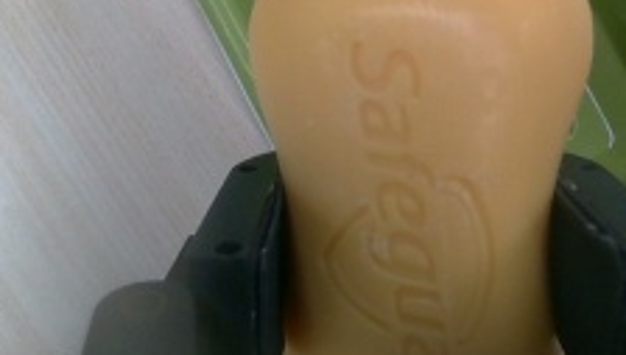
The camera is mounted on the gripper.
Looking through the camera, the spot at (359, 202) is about 7.4 centimetres away.
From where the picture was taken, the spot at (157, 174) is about 17.5 centimetres away.
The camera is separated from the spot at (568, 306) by 7.8 centimetres.
